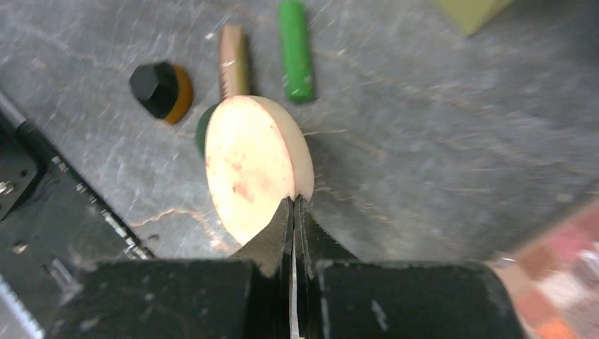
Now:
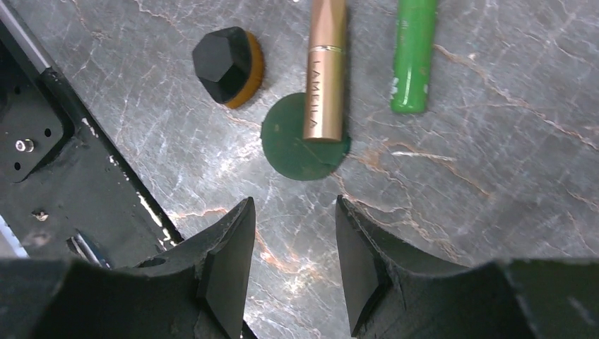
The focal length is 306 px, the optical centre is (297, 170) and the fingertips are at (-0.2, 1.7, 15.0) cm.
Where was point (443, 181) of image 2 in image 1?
[342, 150]
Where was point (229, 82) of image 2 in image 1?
[162, 101]
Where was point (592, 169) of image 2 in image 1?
[446, 117]
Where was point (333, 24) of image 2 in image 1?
[232, 46]
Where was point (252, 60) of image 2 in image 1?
[178, 83]
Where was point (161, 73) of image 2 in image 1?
[115, 109]
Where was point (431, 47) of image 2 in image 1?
[309, 52]
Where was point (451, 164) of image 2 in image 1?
[344, 135]
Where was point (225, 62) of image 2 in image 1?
[152, 83]
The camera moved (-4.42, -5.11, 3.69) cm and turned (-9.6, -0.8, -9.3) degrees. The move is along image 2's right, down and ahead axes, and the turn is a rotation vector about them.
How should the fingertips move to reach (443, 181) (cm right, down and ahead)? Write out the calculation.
Match in image 1: (342, 150)
Lens distortion: small
Without the rotation = (342, 150) rotated by (9.6, 0.8, 9.3) degrees = (354, 106)
Shift in x = 354 - 443 = -89 px
Pixels from centre = 354 - 297 = 57 px
Depth = (focal length · move right - pixels from centre · move ahead) / shift = (306 · (-4.42) - 57 · 3.69) / (-89) = (-1352.52 - 210.33) / (-89) = -1562.85 / (-89) = 17.6 cm
Right of the camera = (x - centre x) · depth / focal length = (443 - 297) · 17.6 / 306 = 8.4 cm
Down from the camera = (y - centre y) · depth / focal length = (181 - 170) · 17.6 / 306 = 0.6 cm
From the fingertips = (right, down, depth) - fingertips = (8.4, 0.6, 17.6) - (-0.2, 1.7, 15.0) = (8.6, -1.1, 2.6) cm
Between the fingers? no
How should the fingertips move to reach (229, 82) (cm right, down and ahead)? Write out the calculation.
Match in image 1: (162, 101)
Lens distortion: small
Without the rotation = (162, 101) rotated by (9.6, 0.8, 9.3) degrees = (177, 23)
Shift in y = 23 - 82 = -59 px
Pixels from centre = 23 - 170 = -147 px
Depth = (focal length · move down - pixels from centre · move ahead) / shift = (306 · (-5.11) - (-147) · 3.69) / (-59) = (-1563.66 - (-542.43)) / (-59) = -1021.23 / (-59) = 17.3 cm
Right of the camera = (x - centre x) · depth / focal length = (229 - 297) · 17.3 / 306 = -3.8 cm
Down from the camera = (y - centre y) · depth / focal length = (82 - 170) · 17.3 / 306 = -5.0 cm
From the fingertips = (right, down, depth) - fingertips = (-3.8, -5.0, 17.3) - (-0.2, 1.7, 15.0) = (-3.6, -6.7, 2.3) cm
Between the fingers? no
